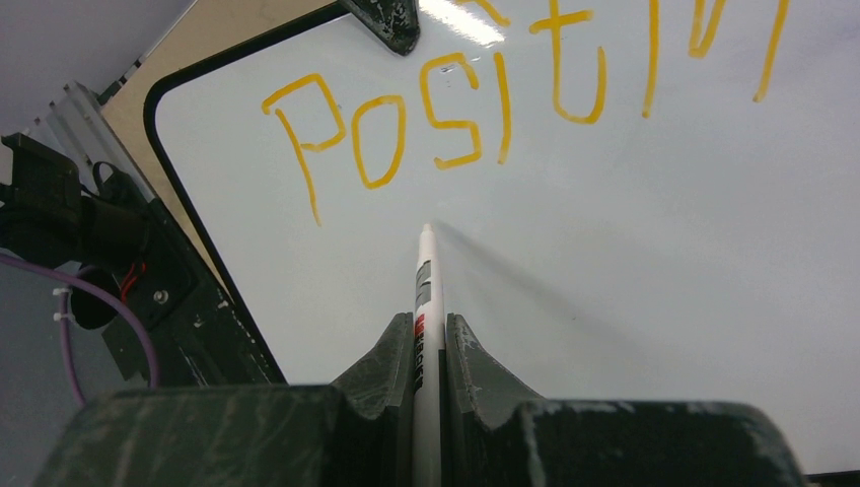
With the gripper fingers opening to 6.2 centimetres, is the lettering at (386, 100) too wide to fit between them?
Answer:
no
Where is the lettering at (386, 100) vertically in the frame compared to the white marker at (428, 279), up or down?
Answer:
up
